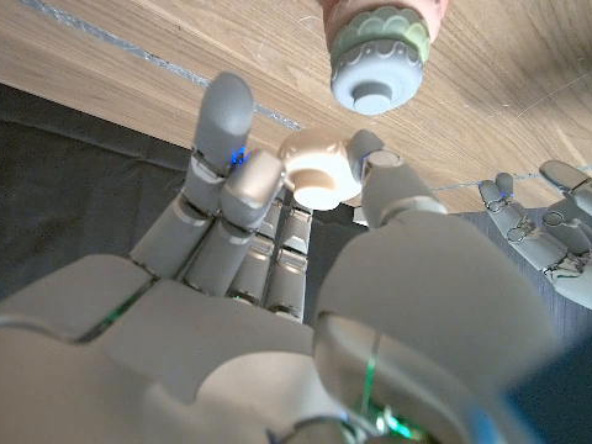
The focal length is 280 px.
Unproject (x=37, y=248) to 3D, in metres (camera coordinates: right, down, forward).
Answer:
(-0.436, 0.041, 0.418)

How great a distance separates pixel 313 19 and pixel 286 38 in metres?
0.04

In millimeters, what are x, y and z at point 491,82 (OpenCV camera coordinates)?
(201, -134, 317)

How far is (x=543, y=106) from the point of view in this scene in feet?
1.14

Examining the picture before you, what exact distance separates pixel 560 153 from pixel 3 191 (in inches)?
33.57

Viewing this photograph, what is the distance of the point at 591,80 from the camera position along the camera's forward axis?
0.998 ft

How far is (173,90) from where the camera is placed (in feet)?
1.26

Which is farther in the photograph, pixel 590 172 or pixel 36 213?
pixel 590 172

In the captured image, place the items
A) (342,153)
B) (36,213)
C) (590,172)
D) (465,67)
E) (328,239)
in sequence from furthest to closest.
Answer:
(328,239) > (590,172) > (36,213) > (465,67) > (342,153)

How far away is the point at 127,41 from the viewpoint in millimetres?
301

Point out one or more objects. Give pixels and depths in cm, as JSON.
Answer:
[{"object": "small cream-coloured round toy disk", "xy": [317, 175], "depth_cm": 13.6}]

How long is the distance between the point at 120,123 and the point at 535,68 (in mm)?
609

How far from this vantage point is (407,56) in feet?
0.59

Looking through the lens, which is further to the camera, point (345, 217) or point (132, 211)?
point (345, 217)

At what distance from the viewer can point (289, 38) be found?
0.28m

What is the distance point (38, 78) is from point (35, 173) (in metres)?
0.14

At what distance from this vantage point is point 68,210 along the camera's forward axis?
0.45m

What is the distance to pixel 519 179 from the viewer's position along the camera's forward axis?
1.794ft
